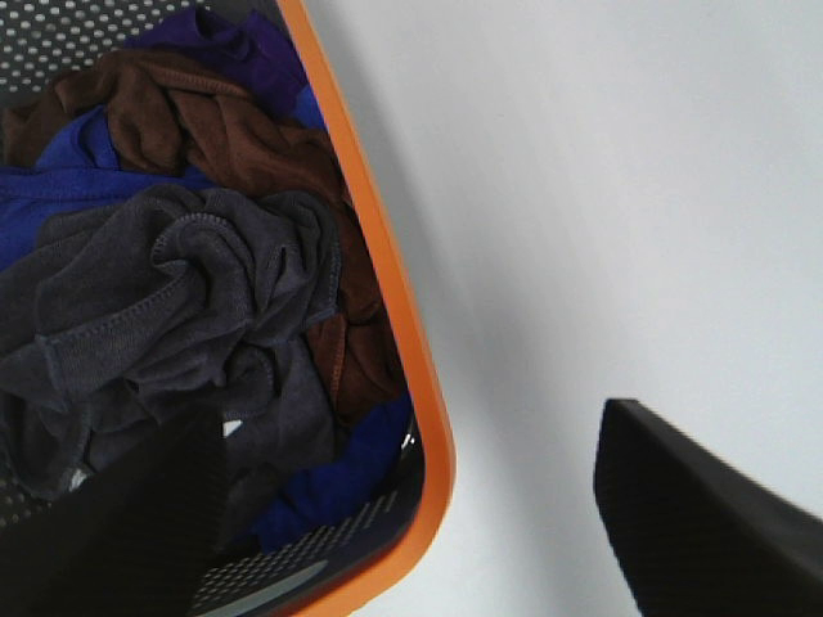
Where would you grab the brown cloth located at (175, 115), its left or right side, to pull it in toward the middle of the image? right
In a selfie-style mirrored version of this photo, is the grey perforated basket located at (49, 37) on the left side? no
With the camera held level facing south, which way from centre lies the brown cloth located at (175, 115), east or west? east
